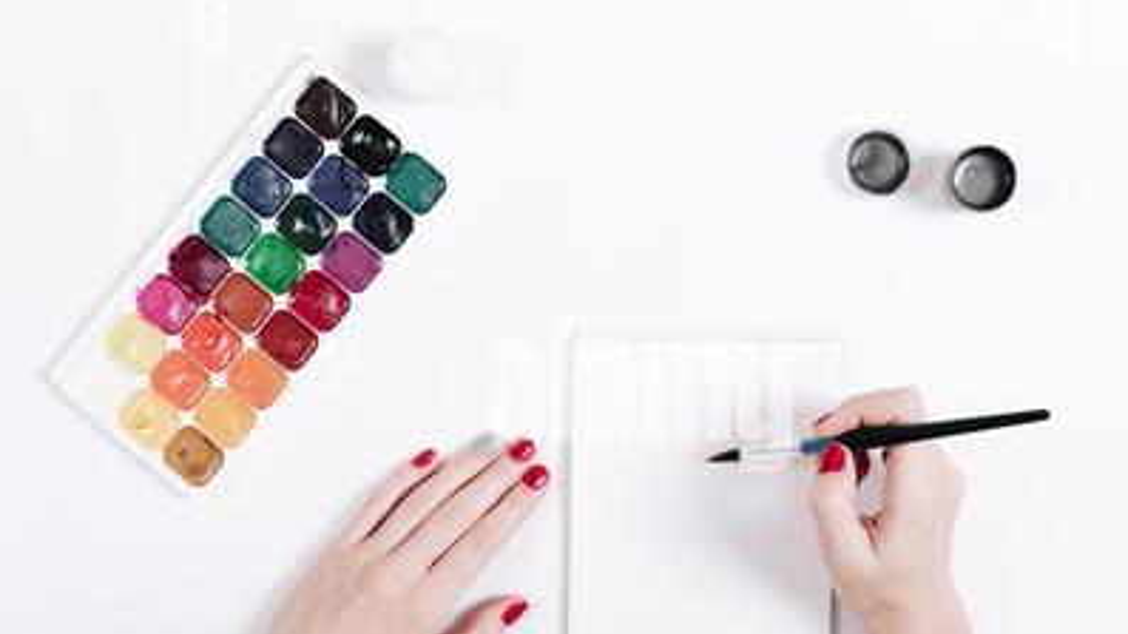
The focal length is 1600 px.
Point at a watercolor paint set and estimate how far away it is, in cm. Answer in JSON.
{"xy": [251, 282], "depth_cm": 83.6}
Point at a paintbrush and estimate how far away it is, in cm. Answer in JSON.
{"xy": [879, 436], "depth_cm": 78.9}
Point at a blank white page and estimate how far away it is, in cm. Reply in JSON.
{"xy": [694, 530], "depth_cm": 83.8}
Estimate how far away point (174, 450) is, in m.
0.838
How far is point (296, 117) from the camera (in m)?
0.834
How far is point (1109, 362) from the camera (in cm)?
84.4
